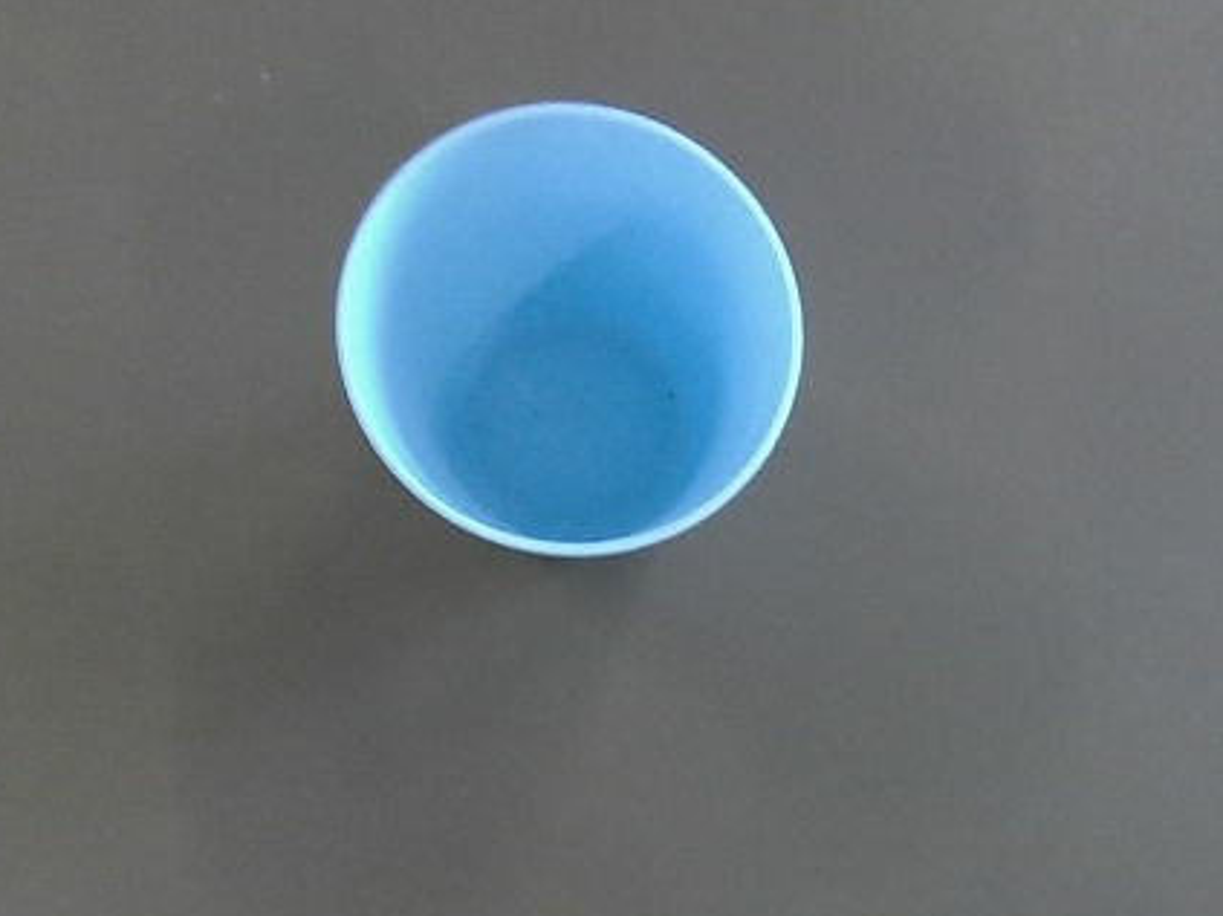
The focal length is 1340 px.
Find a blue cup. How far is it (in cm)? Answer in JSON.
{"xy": [571, 296], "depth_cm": 29.3}
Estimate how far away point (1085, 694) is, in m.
0.314
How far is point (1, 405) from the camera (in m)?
0.290
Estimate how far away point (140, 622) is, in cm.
29.2
